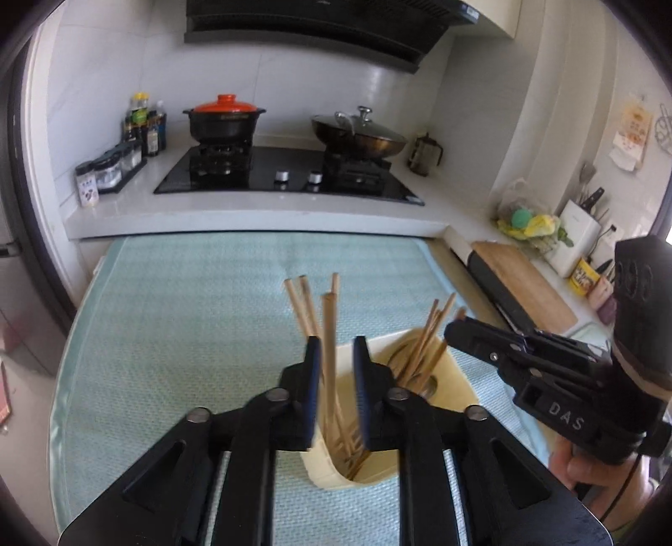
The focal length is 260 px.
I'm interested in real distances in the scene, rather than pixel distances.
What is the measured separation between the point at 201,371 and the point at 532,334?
1.203ft

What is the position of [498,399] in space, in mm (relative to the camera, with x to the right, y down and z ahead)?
(286, 210, 349)

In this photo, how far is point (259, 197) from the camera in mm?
560

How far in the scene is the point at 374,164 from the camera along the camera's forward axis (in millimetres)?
763

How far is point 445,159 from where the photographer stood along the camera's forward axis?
0.940m

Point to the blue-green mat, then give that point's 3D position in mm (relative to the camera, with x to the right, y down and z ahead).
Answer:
(188,302), at (-237, 39, 377)

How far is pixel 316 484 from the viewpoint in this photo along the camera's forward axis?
0.219 m

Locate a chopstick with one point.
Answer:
(329,336)

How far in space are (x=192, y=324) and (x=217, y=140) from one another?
1.751ft

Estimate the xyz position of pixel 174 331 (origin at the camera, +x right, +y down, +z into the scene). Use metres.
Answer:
(-0.238, 0.080, 0.332)

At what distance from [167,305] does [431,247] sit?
0.637 meters

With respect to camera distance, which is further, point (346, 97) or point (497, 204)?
point (346, 97)

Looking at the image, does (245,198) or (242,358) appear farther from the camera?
(245,198)

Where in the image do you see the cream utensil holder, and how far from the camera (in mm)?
(452, 380), 239 mm

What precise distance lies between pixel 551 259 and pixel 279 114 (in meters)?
1.160

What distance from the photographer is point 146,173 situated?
583 millimetres

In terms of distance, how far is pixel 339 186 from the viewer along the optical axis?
687 mm

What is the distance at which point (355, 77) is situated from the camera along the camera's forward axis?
81.2 centimetres

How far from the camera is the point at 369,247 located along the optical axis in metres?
0.597
